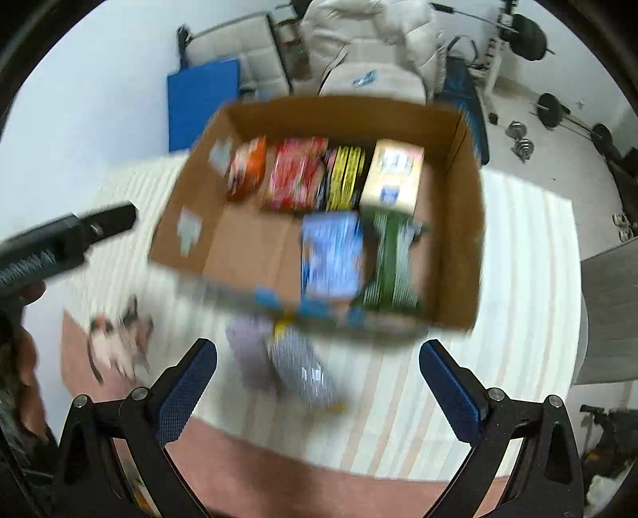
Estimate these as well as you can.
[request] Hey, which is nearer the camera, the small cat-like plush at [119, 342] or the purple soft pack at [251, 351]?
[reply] The purple soft pack.
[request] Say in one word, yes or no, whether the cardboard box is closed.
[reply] No
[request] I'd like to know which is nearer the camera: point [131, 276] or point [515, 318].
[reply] Point [515, 318].
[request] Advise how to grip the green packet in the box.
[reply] Gently, without crushing it.
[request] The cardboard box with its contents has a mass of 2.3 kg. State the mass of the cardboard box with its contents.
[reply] 2.3 kg
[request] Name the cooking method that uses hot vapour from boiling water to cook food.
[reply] Steaming
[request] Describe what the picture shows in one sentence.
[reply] A gripper is held over a striped table with an open cardboard box of colourful packets, two more packs in front of it, and exercise weights on the floor behind.
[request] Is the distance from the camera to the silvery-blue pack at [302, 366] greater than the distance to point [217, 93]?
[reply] No.
